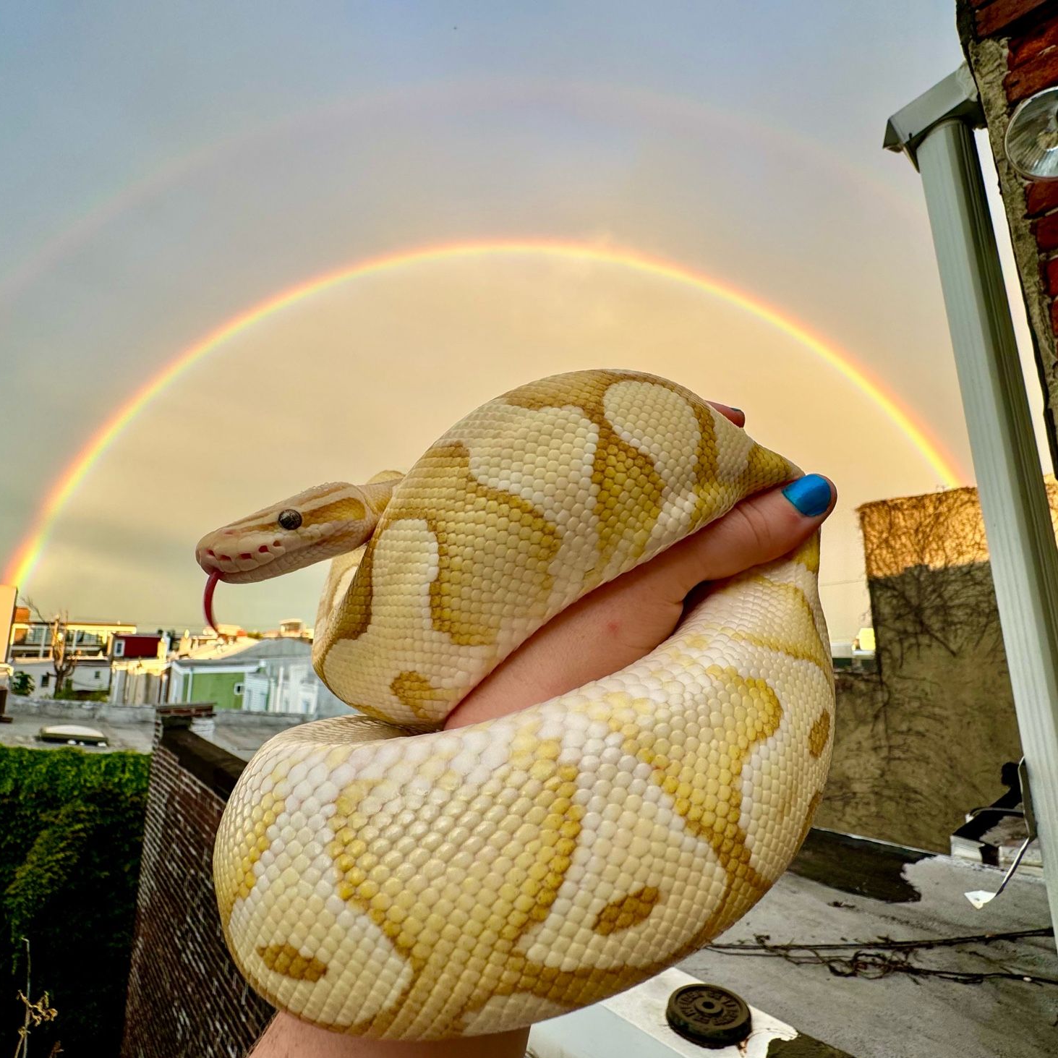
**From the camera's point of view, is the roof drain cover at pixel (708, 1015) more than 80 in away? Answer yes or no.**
no

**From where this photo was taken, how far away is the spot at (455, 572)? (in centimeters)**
66.8 cm

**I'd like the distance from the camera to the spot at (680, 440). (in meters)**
0.734 m

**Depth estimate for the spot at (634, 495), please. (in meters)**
0.699 m

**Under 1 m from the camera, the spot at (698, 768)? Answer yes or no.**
yes

